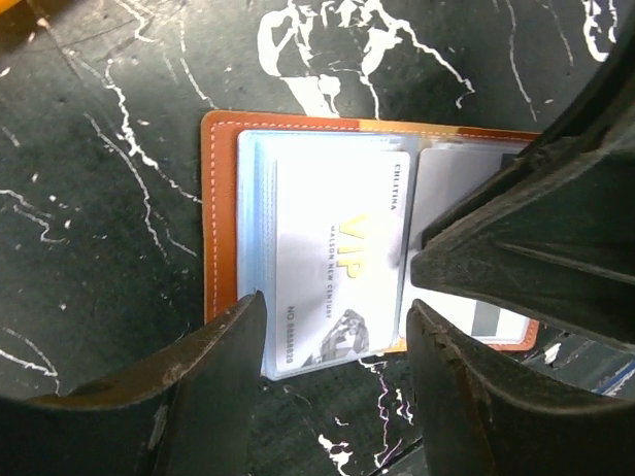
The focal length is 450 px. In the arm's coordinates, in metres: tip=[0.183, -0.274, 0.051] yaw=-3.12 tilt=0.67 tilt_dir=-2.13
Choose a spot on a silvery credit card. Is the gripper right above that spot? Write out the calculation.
Silvery credit card: at (342, 190)
Where the gripper would land: (307, 278)
Gap right in the image ≈ 0.015 m
Gap up in the image ≈ 0.033 m
Image right, in the arm's axes = (cos(yaw), sin(yaw)) = (cos(-3.12), sin(-3.12)) = (-1.000, -0.022)
Image up, in the arm's axes = (-sin(yaw), cos(yaw)) = (0.022, -1.000)
Move = gap right · image right + gap up · image up = 0.015 · (-1.000, -0.022) + 0.033 · (0.022, -1.000) = (-0.014, -0.033) m
Target = tip + move = (0.183, -0.274) + (-0.014, -0.033) = (0.169, -0.307) m
Distance to move = √((-0.014)² + (-0.033)²) = 0.036 m
Lined up (within 0.02 m)? 0.036 ≥ 0.02, so no
